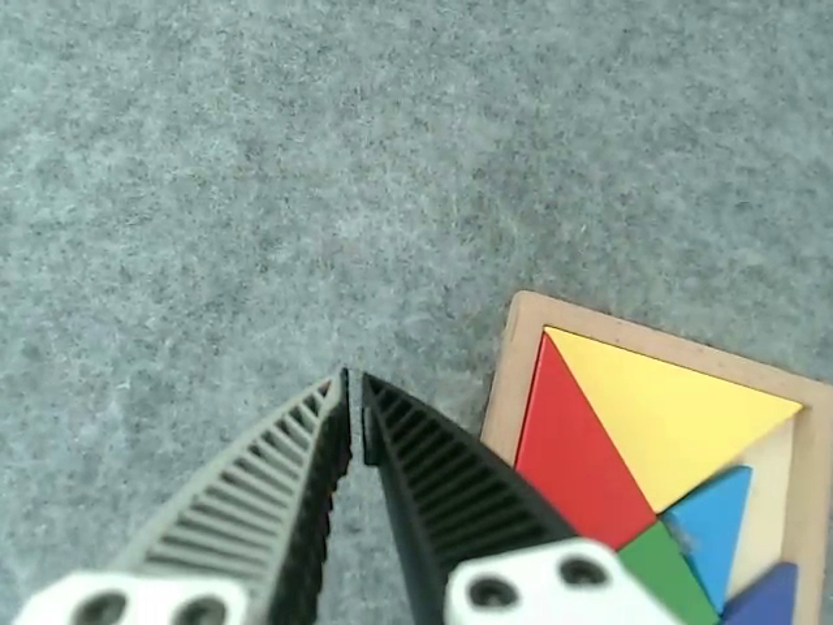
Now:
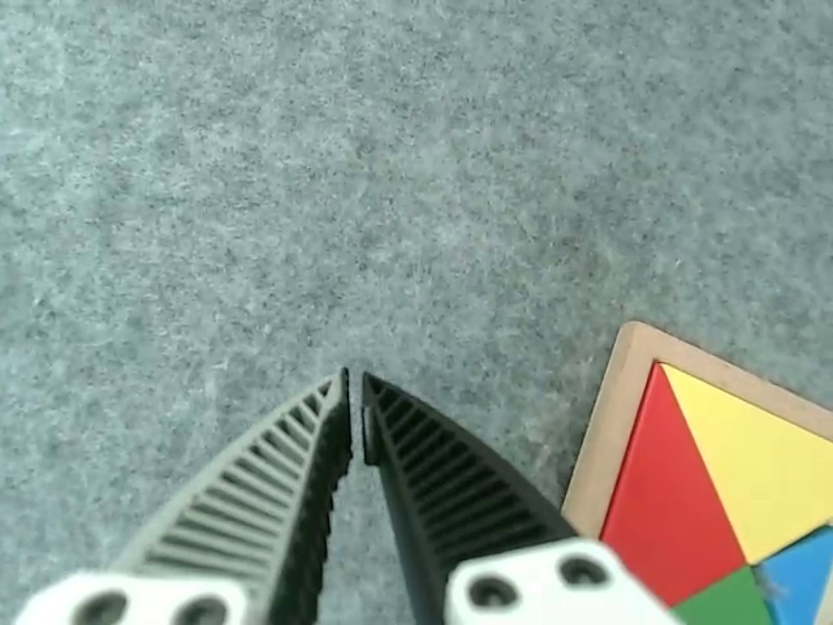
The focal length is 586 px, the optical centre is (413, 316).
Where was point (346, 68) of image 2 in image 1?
[227, 72]
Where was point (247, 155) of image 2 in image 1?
[134, 171]
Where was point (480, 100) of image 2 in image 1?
[369, 90]
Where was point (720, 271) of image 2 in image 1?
[626, 232]
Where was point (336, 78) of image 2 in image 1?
[218, 84]
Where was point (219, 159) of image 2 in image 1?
[104, 178]
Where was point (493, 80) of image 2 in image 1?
[380, 67]
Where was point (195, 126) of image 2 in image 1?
[77, 148]
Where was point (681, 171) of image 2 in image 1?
[578, 137]
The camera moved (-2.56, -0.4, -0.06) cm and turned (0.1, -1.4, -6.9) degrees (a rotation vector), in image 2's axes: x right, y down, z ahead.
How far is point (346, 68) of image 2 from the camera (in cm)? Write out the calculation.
Match in image 1: (227, 72)
Lens distortion: small
Corrected for the turn = (227, 72) rotated by (-0.1, 1.4, 6.9) degrees = (273, 55)
Shift in x = 273 - 346 = -73 px
Pixels from centre = 273 - 413 = -140 px
Depth = (focal length × move right - pixels from centre × move ahead) / shift = (586 × (-2.56) - (-140) × (-0.06)) / (-73) = (-1500.16 - 8.4) / (-73) = -1508.56 / (-73) = 20.7 cm
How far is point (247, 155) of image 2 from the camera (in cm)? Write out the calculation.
Match in image 1: (134, 171)
Lens distortion: small
Corrected for the turn = (134, 171) rotated by (-0.1, 1.4, 6.9) degrees = (171, 142)
Shift in x = 171 - 247 = -76 px
Pixels from centre = 171 - 413 = -242 px
Depth = (focal length × move right - pixels from centre × move ahead) / shift = (586 × (-2.56) - (-242) × (-0.06)) / (-76) = (-1500.16 - 14.52) / (-76) = -1514.68 / (-76) = 19.9 cm
